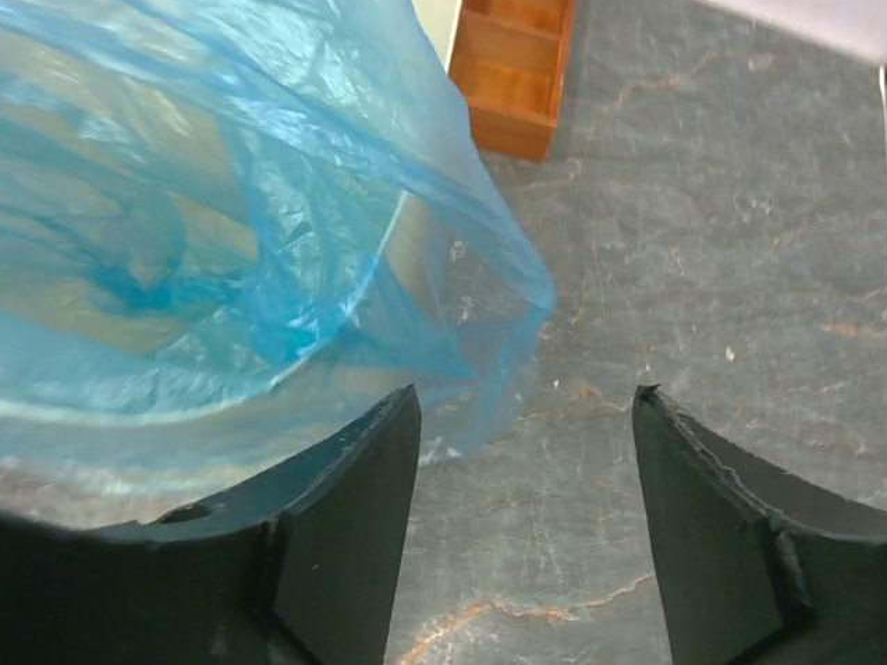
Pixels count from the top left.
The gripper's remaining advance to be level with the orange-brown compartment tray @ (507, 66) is 418 mm.
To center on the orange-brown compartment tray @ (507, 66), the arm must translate left.
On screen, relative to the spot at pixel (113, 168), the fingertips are lower.
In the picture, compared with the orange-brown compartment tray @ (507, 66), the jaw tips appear lower.
